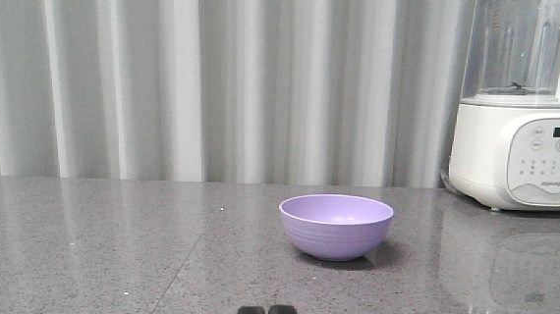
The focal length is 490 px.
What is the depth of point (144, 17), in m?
0.932
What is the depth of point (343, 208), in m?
0.640
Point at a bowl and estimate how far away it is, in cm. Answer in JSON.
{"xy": [336, 225], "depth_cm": 51.9}
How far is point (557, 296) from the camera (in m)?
0.493
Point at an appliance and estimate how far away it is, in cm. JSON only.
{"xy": [525, 118], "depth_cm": 72.2}
